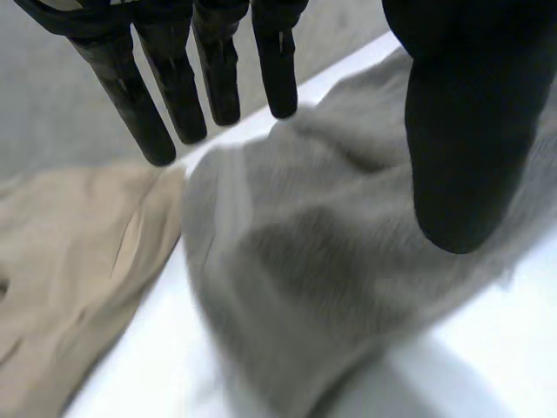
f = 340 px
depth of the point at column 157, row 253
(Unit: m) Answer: Its depth is about 0.329 metres.
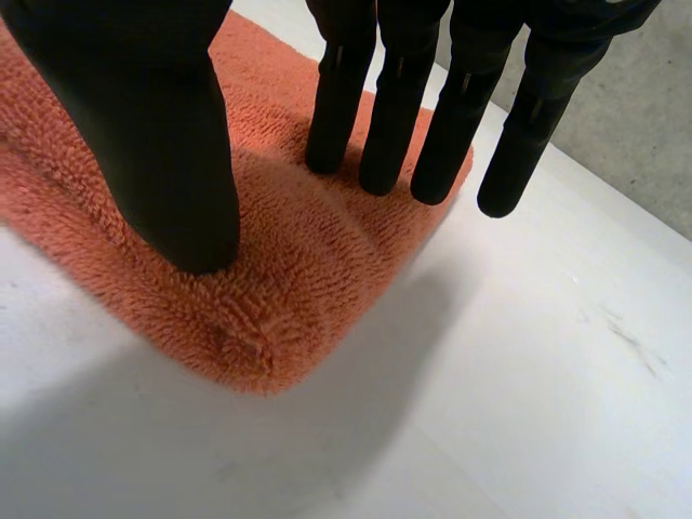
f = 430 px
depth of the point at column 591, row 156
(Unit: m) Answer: Its depth is about 0.548 metres.
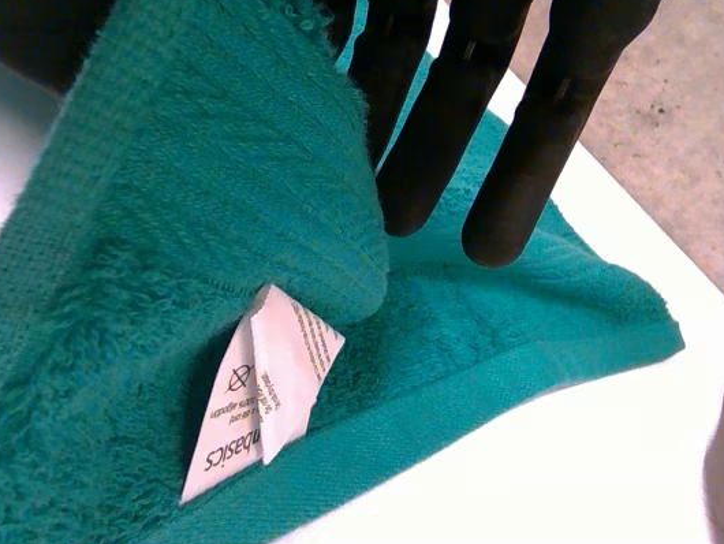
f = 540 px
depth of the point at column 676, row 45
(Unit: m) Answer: Its depth is about 0.544 metres.
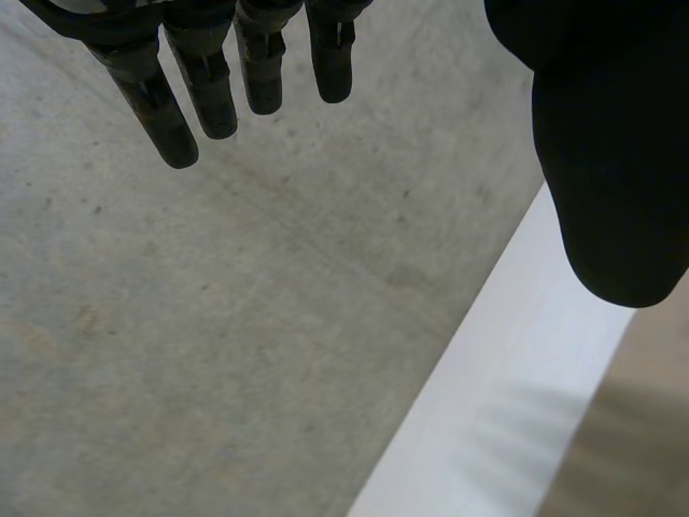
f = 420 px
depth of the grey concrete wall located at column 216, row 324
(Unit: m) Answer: Its depth is about 0.547 metres.
